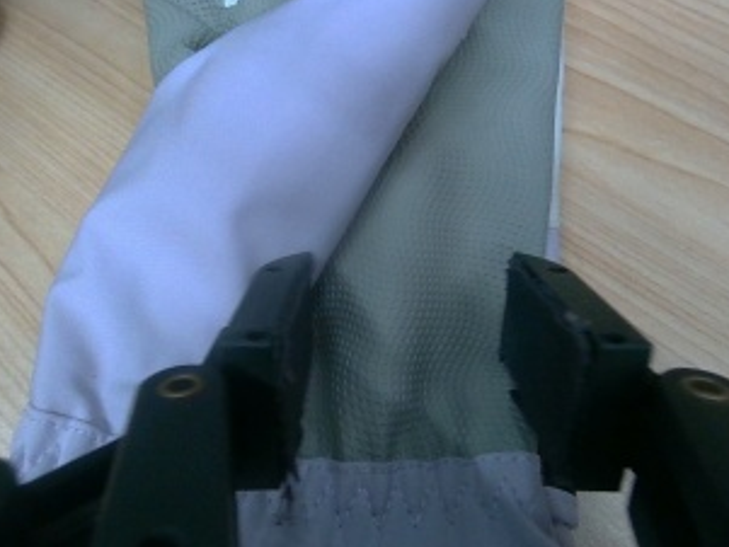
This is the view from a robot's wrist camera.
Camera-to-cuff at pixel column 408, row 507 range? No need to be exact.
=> 8 cm
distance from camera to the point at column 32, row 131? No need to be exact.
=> 15 cm
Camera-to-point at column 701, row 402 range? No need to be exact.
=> 6 cm
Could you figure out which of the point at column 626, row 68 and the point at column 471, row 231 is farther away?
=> The point at column 626, row 68
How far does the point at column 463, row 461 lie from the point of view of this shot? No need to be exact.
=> 9 cm
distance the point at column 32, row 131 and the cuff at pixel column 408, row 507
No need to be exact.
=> 14 cm
